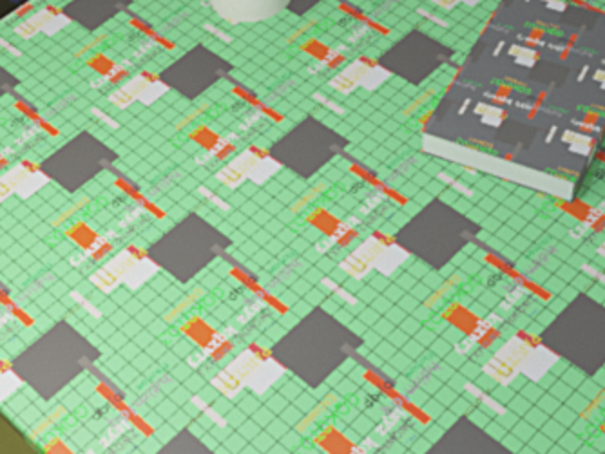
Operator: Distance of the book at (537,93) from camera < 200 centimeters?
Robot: yes
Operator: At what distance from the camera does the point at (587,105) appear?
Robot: 115.5 centimeters
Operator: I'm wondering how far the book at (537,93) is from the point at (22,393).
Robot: 53.4 centimeters
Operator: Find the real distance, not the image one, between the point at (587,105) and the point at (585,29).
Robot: 9.9 centimeters
